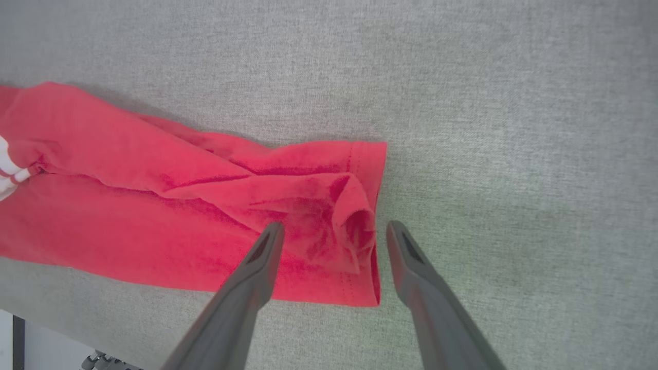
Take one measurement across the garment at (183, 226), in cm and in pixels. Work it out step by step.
Actual size ≈ 10.7 cm
Endpoints: (173, 287), (201, 132)
Size in the image = √((201 − 173)² + (287 − 132)²) = 158 px
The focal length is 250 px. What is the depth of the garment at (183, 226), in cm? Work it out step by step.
Depth = focal length × actual size / size in the image = 250 × 10.7 / 158 = 16.9 cm
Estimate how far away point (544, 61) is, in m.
0.129
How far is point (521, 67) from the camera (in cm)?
13.1
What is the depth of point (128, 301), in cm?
20.3
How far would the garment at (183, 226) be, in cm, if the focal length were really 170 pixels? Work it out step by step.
Depth = focal length × actual size / size in the image = 170 × 10.7 / 158 = 11.5 cm
